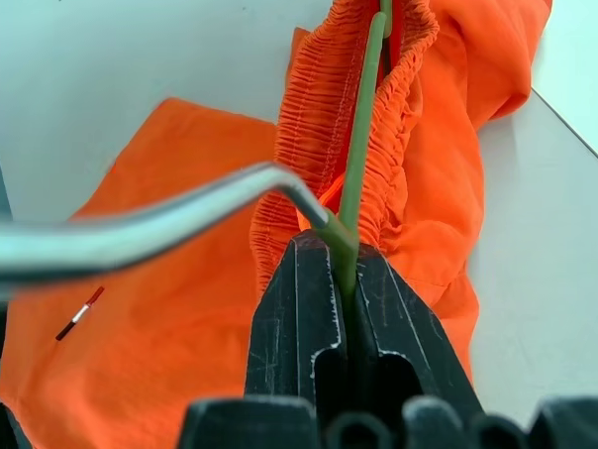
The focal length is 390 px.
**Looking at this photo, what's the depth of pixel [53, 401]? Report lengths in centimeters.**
20.9 cm

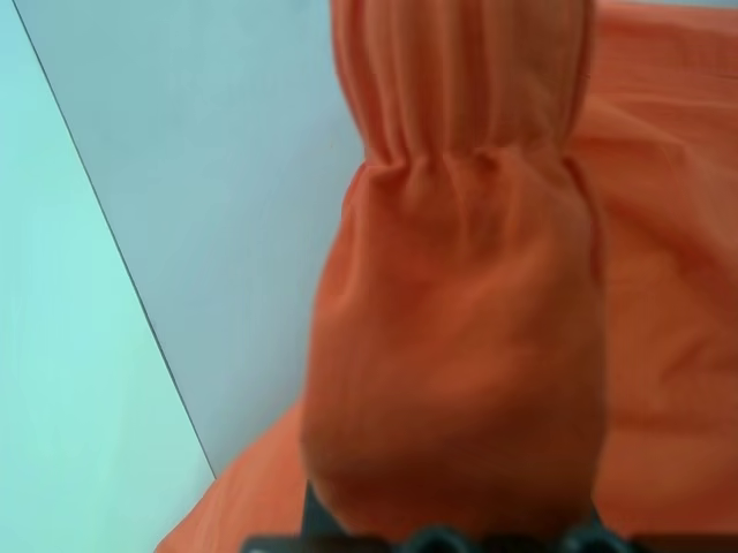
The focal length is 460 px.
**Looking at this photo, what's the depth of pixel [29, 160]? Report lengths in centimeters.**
31.1 cm

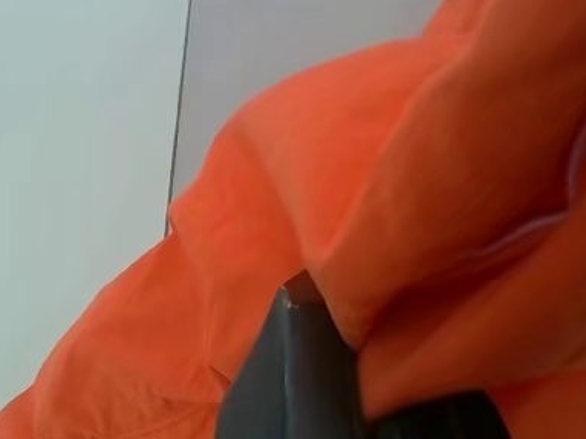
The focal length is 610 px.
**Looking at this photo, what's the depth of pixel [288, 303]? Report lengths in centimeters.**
7.3 cm

